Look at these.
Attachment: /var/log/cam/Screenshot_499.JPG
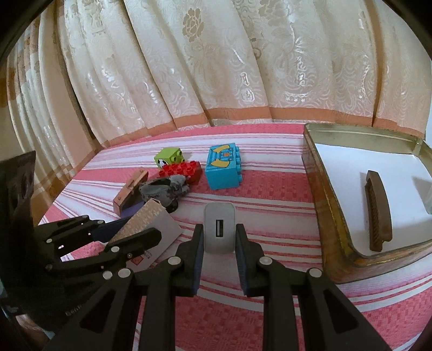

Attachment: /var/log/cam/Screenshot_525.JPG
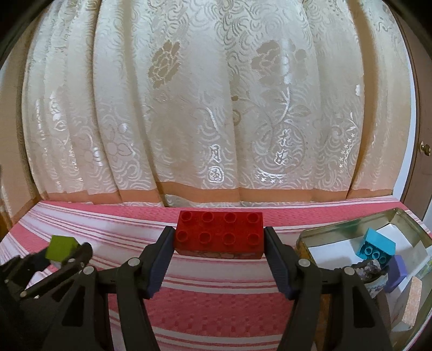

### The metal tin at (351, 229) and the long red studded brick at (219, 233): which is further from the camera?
The metal tin.

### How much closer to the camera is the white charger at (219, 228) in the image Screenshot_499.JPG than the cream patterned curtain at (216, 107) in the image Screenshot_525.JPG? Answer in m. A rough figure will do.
0.11 m.

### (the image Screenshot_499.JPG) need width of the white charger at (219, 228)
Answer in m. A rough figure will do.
0.02 m.

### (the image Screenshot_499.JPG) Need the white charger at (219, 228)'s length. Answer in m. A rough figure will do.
0.04 m.

